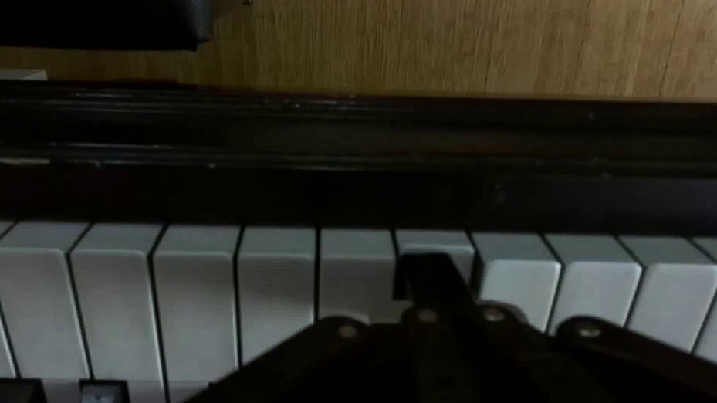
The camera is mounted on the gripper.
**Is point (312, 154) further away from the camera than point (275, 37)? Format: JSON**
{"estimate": false}

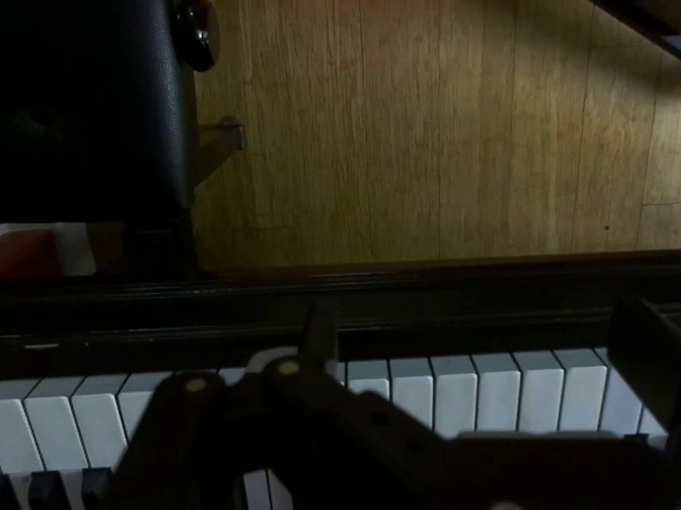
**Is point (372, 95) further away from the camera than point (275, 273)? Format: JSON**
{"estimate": true}

